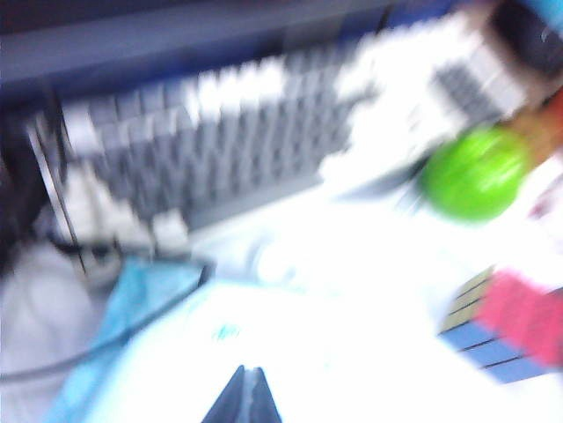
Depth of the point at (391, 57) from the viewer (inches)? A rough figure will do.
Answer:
Looks like 15 in.
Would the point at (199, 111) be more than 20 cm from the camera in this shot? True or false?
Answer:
True.
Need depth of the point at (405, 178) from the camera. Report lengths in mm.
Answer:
Estimated at 378 mm.
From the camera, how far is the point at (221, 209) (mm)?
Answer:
About 296 mm from the camera.
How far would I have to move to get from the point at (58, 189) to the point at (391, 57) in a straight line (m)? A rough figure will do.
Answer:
About 0.32 m apart.
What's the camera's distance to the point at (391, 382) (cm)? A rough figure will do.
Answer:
Its depth is about 25 cm.
